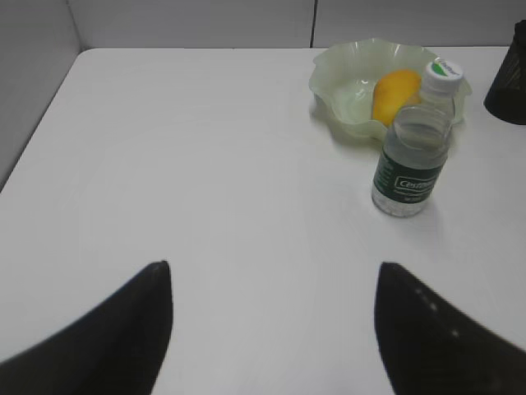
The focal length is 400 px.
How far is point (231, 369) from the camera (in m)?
0.33
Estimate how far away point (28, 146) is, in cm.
51.6
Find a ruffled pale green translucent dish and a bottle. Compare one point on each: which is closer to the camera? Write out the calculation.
Ruffled pale green translucent dish: at (348, 72), depth ≈ 60.8 cm
Bottle: at (413, 156), depth ≈ 38.2 cm
Depths: 38.2 < 60.8
Closer to the camera: bottle
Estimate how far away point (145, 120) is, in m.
0.56
